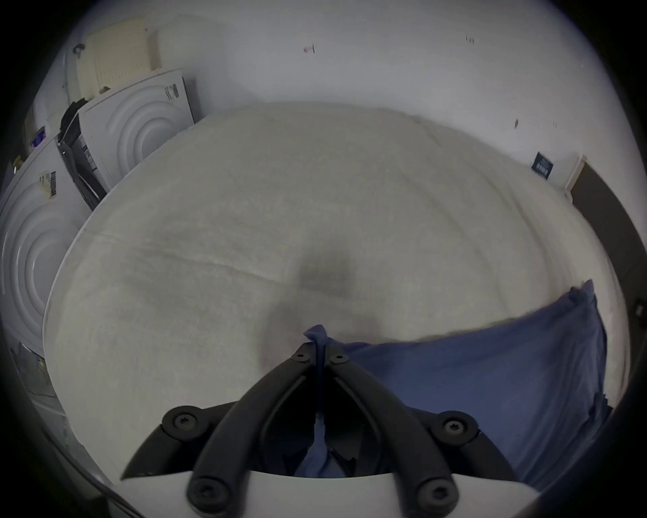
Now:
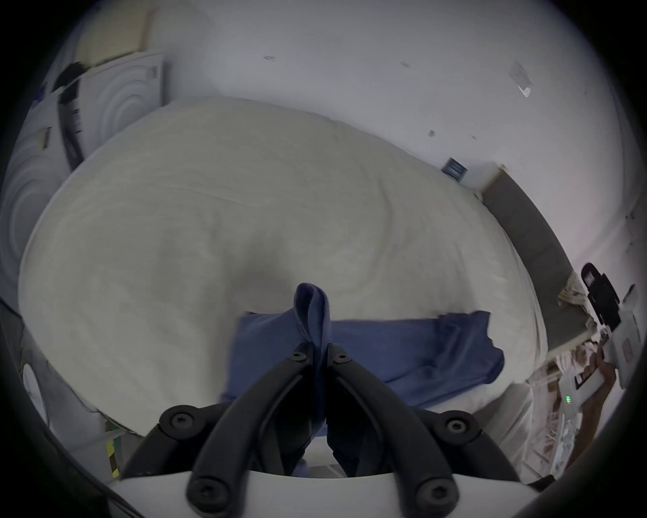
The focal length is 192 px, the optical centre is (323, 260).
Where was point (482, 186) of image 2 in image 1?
[568, 183]
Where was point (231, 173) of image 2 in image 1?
[312, 216]
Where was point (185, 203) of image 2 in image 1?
[223, 307]
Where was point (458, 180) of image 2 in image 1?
[547, 178]
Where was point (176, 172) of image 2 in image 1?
[202, 221]
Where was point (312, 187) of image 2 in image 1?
[465, 234]
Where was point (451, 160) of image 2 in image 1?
[538, 155]
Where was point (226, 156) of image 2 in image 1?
[293, 179]
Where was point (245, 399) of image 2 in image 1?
on the gripper
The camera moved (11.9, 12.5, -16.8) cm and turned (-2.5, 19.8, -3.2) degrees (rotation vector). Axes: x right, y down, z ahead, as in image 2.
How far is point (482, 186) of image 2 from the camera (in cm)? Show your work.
In image 1: (568, 183)
Lens distortion: too large to triangulate
Depth by eye ≈ 100.8 cm
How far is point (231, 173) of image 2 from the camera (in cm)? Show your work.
In image 1: (312, 216)
Lens distortion: too large to triangulate
Depth by eye ≈ 34.3 cm
